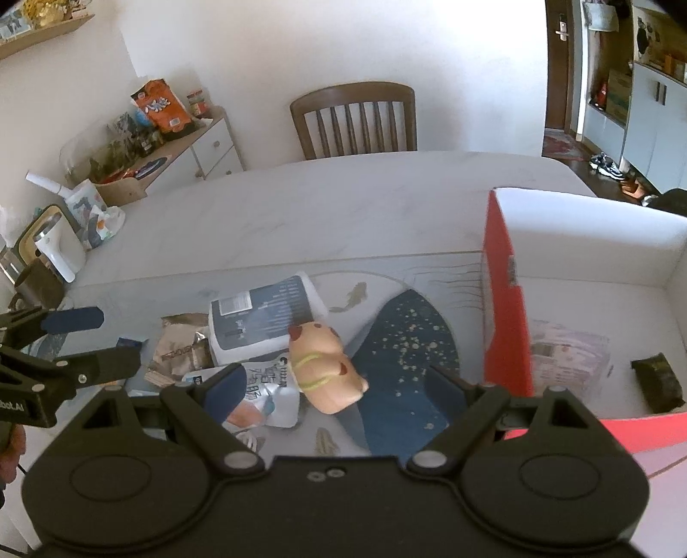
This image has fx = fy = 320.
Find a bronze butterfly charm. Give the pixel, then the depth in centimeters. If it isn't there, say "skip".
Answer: skip
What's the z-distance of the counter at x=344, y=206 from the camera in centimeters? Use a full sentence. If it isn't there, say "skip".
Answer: From the look of it, the counter at x=344, y=206 is 46.5 cm from the camera.
